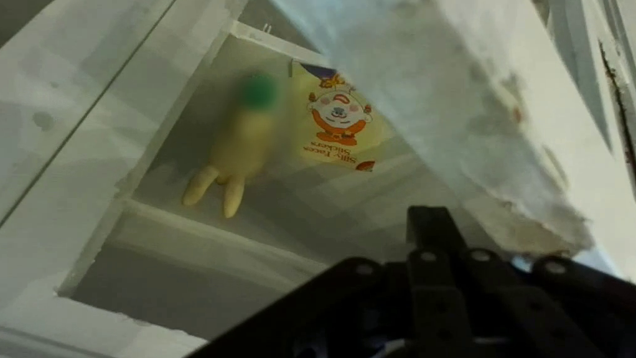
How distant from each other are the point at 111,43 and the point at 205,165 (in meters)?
0.155

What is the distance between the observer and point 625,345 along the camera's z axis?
10.0 centimetres

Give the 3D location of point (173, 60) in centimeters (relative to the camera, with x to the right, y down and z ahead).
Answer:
(-11.2, -9.3, 36.5)

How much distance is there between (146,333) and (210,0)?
286 millimetres

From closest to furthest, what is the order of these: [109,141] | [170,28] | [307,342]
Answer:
[307,342] → [109,141] → [170,28]

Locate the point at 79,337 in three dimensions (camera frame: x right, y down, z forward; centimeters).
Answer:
(-12.3, 8.2, 24.7)

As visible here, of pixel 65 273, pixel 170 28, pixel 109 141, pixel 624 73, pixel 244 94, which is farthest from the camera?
pixel 624 73

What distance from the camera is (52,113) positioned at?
11.88 inches

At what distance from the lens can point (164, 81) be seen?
13.88 inches

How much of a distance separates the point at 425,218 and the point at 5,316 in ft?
0.728

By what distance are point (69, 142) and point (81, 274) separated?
0.085 m

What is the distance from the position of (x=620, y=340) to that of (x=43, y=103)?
0.327m

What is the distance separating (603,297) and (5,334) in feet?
0.862

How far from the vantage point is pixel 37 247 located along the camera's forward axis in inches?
10.54

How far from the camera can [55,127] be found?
29.9 centimetres

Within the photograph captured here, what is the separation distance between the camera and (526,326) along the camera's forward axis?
89 millimetres

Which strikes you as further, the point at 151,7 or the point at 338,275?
the point at 151,7

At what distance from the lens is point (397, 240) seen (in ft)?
2.230

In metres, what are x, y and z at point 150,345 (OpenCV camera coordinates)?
(-0.090, 0.090, 0.254)

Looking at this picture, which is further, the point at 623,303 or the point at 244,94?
the point at 244,94

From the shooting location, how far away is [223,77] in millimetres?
489

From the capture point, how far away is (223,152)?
472 mm

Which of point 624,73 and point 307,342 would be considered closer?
point 307,342
